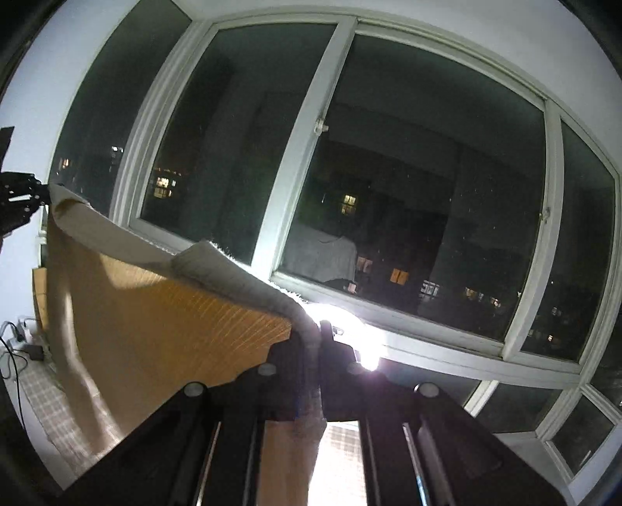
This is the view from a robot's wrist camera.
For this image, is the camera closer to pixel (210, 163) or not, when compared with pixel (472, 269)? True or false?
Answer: false
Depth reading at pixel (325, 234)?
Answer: 67.8 cm
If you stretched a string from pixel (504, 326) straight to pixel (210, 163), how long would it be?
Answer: 115.2 cm
